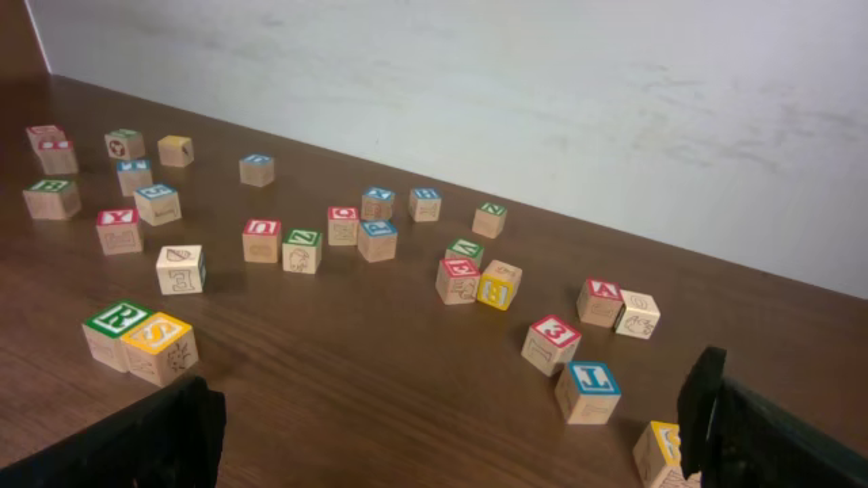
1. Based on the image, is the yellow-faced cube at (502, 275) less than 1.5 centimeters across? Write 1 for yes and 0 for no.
0
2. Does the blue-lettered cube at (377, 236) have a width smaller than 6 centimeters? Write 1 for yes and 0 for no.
1
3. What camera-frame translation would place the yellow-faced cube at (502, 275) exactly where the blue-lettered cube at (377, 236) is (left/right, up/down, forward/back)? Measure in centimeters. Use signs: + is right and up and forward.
(-12, +4, +3)
